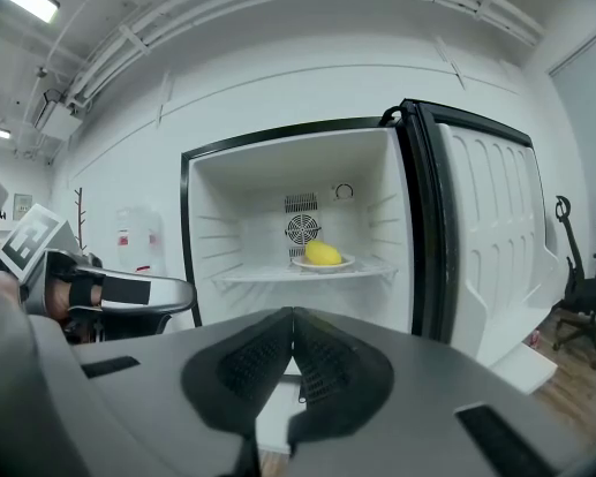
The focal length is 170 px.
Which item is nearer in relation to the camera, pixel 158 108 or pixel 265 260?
pixel 265 260

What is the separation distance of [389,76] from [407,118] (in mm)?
1146

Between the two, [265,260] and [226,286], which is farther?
[265,260]

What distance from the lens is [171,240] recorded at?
1.029m

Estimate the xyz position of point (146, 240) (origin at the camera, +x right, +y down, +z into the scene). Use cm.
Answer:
(-112.7, 3.8, 106.5)

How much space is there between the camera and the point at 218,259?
36.5 cm

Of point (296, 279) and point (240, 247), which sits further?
point (240, 247)

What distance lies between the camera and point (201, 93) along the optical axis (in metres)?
0.983

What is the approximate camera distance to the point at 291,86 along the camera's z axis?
882mm

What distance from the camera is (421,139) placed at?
0.608 feet

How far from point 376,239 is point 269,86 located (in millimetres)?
1190

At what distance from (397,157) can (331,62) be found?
1220 mm

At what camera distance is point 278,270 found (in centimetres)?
40.3

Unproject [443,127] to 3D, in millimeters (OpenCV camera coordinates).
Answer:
(209, -152, 176)

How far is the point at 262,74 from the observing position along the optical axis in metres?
0.908

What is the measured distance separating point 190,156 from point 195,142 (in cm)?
99.7

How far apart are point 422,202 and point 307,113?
3.143 feet

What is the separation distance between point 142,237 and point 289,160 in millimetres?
1404

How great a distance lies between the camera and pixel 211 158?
27.9 cm

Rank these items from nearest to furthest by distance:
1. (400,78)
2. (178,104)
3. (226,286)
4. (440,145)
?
(440,145)
(226,286)
(400,78)
(178,104)

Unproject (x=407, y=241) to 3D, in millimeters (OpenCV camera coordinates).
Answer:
(167, 7, 244)

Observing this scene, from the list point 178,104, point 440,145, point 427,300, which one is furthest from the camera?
point 178,104

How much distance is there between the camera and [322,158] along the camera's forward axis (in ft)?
1.064
